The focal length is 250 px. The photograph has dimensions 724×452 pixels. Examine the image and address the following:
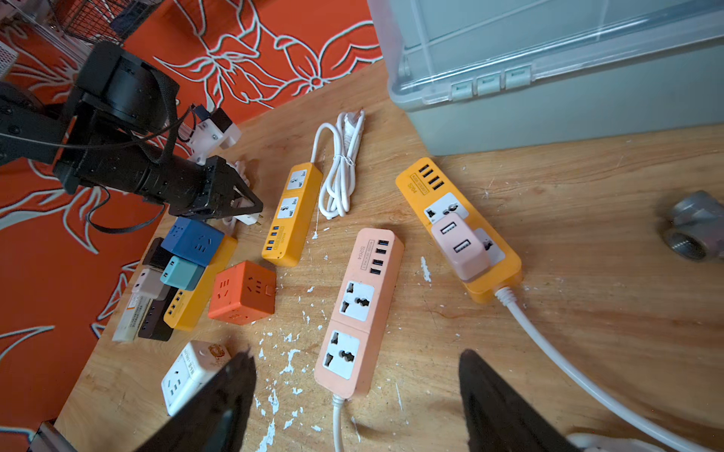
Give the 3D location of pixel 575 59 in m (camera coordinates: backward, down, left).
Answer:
(-0.177, -0.106, -0.156)

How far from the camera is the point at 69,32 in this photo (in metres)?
0.57

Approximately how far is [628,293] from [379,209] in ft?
0.79

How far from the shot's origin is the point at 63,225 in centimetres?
58.3

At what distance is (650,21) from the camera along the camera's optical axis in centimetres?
16.4

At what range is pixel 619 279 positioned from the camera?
196 millimetres

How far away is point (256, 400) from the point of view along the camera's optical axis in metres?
0.30

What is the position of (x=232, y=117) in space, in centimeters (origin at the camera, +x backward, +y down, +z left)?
(-75.0, -28.6, 36.3)

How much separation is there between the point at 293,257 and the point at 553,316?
29.7 cm

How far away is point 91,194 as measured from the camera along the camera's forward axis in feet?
2.06

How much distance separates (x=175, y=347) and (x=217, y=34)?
593mm

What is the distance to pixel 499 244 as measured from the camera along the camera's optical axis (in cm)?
22.0

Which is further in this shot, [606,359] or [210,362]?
[210,362]

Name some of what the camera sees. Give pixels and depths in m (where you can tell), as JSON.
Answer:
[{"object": "plug", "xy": [248, 218]}, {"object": "pink power strip", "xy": [360, 301], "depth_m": 0.266}, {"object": "pink USB adapter", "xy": [460, 246], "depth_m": 0.192}]

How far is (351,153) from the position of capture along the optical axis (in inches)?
15.10

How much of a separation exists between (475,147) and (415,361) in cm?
22.6

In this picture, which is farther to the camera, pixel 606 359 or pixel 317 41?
pixel 317 41

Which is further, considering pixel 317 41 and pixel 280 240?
pixel 317 41
